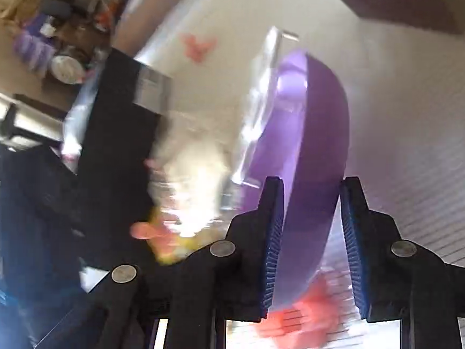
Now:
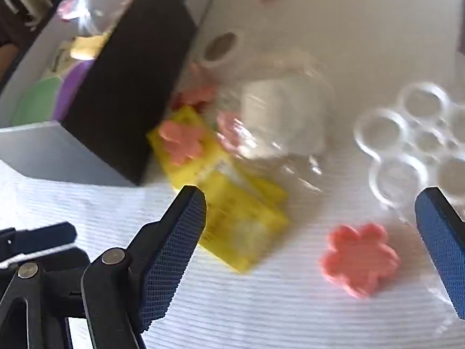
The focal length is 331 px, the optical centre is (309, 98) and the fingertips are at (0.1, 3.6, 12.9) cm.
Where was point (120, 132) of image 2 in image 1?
[120, 240]
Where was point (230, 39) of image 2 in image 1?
[169, 121]
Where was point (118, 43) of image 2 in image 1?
[92, 168]
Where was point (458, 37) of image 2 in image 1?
[345, 4]
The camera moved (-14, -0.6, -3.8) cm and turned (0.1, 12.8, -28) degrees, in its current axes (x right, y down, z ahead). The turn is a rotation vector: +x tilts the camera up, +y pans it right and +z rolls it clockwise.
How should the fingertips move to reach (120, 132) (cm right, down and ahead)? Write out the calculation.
In image 1: (120, 240)
Lens distortion: too large to triangulate
Depth by eye ≈ 27.8 cm
Right of the camera ≈ -18.1 cm
Down from the camera ≈ 3.3 cm
Offset = (right, down, depth) − fingertips = (-18.1, 3.3, 27.8) − (0.1, 3.6, 12.9) = (-18.2, -0.3, 14.9) cm
Is that point where the fingertips would close? no
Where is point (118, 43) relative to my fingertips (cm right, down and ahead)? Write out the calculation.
In image 1: (92, 168)
Lens distortion: too large to triangulate
Depth by eye ≈ 28.2 cm
Right of the camera ≈ -18.8 cm
Down from the camera ≈ -5.4 cm
Offset = (right, down, depth) − fingertips = (-18.8, -5.4, 28.2) − (0.1, 3.6, 12.9) = (-18.9, -9.0, 15.3) cm
Is that point where the fingertips would close? no
